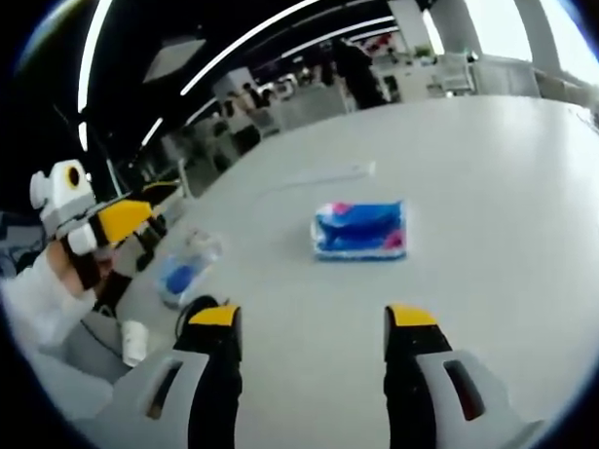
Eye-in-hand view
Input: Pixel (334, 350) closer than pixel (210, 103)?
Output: yes
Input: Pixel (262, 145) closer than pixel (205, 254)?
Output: no
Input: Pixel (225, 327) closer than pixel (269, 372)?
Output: yes
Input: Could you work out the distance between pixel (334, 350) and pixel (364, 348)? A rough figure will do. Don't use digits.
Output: three centimetres
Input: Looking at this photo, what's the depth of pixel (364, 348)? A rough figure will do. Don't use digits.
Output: seventeen centimetres
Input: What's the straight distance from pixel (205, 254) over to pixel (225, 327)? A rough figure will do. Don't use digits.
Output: thirty-five centimetres
